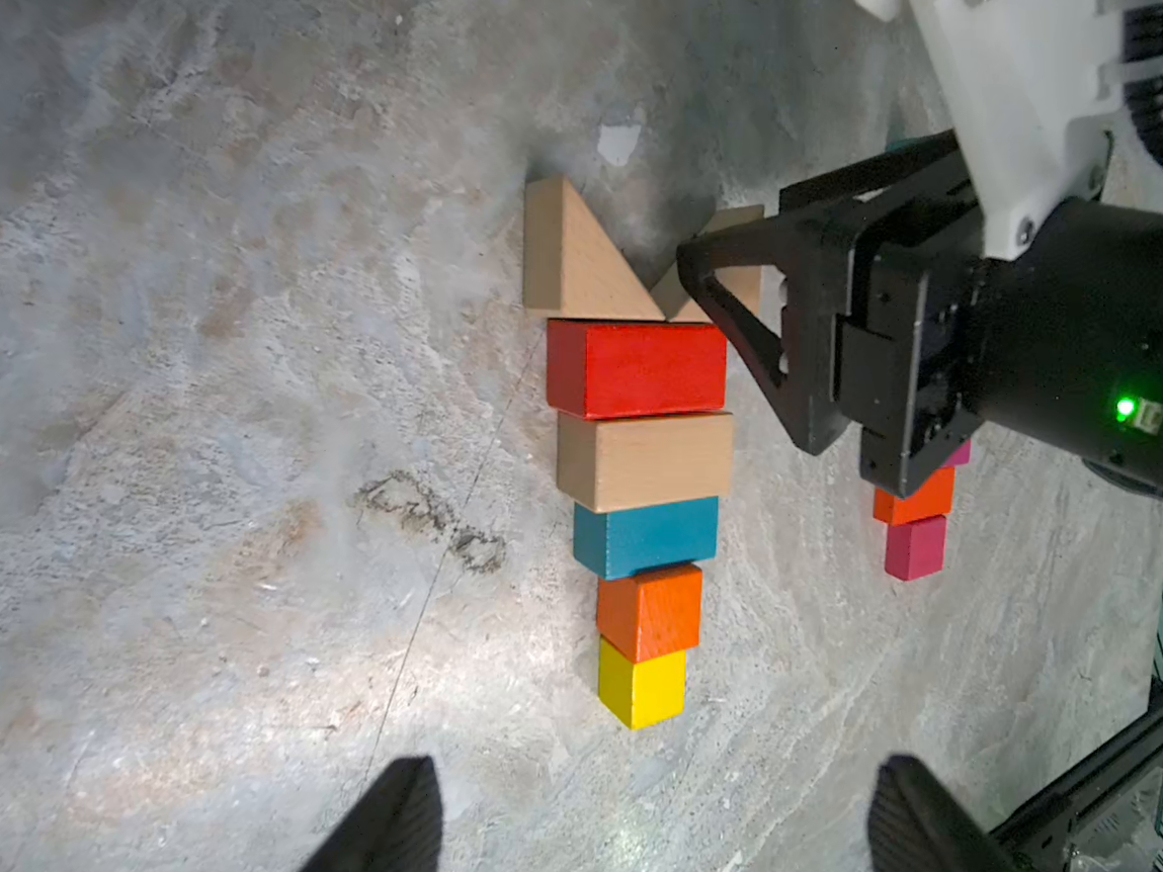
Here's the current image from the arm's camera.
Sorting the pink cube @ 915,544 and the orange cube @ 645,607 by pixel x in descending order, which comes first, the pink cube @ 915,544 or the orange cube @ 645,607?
The pink cube
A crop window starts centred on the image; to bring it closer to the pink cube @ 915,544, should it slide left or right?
Right
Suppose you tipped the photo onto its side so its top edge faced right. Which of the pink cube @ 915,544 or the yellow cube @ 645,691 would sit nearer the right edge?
The pink cube
